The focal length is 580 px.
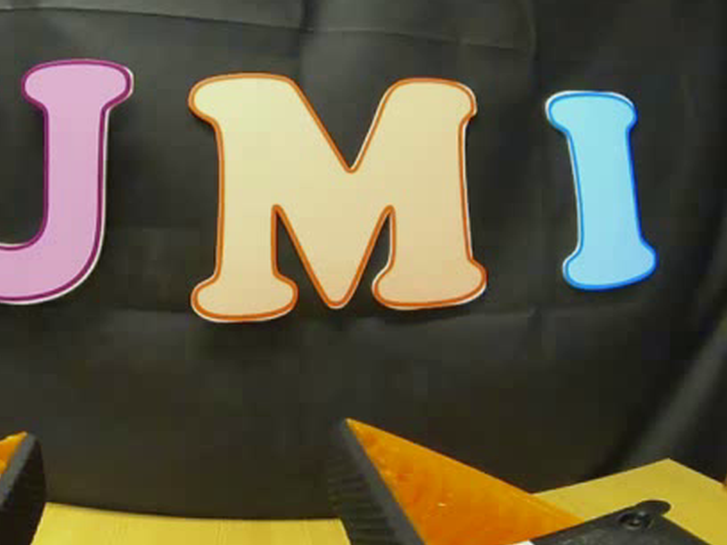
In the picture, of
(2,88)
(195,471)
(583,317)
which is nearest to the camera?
(2,88)

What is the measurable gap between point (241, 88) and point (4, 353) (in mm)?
313

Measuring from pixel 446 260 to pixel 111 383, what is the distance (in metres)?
0.307

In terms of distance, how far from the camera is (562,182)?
0.540 metres

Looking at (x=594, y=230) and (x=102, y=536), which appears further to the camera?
(x=594, y=230)

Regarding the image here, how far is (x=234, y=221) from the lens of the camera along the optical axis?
1.427ft

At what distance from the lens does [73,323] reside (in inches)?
16.05

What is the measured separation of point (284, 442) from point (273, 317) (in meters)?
0.131

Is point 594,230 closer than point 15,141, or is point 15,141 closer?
point 15,141

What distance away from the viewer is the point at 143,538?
39.4cm

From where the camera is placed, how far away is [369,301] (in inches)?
19.25

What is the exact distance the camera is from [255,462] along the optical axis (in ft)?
1.555

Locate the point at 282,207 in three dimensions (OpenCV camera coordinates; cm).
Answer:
(-6.4, -5.8, 44.5)

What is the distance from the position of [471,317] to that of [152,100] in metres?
0.351

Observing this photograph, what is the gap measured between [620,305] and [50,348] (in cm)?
56.3

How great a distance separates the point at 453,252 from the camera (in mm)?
506

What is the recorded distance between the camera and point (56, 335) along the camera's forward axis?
1.327ft

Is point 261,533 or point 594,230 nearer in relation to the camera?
point 261,533

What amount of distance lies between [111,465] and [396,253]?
0.318m

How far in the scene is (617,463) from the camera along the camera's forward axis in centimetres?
63.9

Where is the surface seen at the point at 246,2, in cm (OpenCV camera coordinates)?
(-8.3, -24.3, 40.0)

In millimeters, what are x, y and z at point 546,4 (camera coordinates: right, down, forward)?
(204, -285, 499)

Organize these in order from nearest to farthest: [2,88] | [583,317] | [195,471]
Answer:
1. [2,88]
2. [195,471]
3. [583,317]
